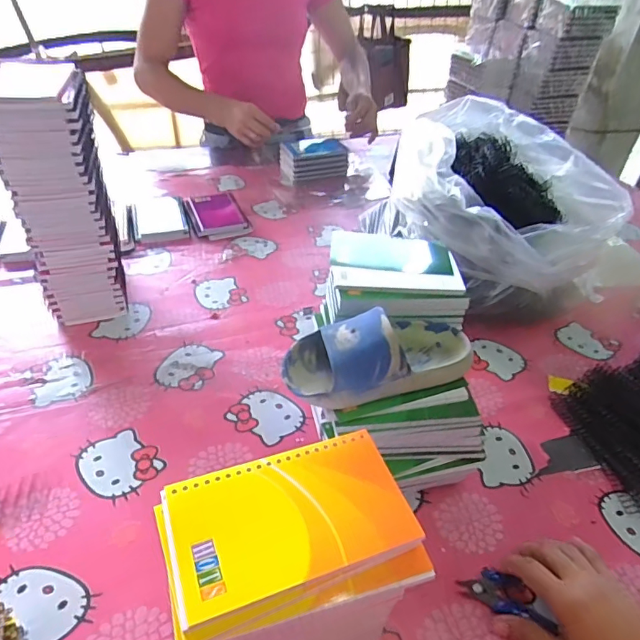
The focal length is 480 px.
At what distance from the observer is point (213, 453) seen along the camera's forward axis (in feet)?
1.68

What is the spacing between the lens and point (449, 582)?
41.2 cm

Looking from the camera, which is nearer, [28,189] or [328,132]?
[28,189]

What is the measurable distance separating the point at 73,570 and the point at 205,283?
0.45 metres

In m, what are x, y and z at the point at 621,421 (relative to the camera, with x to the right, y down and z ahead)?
(0.345, 0.117, 0.539)

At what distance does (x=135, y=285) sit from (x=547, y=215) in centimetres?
62.0

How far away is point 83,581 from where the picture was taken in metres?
0.41

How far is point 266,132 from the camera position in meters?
1.07

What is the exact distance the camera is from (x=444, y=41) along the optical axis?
75.80 inches

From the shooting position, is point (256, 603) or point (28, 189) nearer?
point (256, 603)

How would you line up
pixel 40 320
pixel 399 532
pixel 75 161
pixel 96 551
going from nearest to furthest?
pixel 399 532 → pixel 96 551 → pixel 75 161 → pixel 40 320

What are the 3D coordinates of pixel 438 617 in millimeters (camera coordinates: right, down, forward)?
(101, 252, 390)

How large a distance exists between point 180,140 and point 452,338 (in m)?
1.61

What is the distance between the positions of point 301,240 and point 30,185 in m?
0.44

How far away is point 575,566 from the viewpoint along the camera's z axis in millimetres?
375

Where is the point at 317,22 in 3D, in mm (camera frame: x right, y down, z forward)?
(-5, -776, 1313)

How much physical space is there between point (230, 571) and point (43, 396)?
428 millimetres

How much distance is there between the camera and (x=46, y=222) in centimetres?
59.1

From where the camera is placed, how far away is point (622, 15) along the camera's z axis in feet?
6.46

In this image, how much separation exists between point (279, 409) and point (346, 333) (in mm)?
186

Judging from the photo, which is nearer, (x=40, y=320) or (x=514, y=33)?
(x=40, y=320)

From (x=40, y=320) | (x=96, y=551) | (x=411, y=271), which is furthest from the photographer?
(x=40, y=320)

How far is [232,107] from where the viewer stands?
42.74 inches
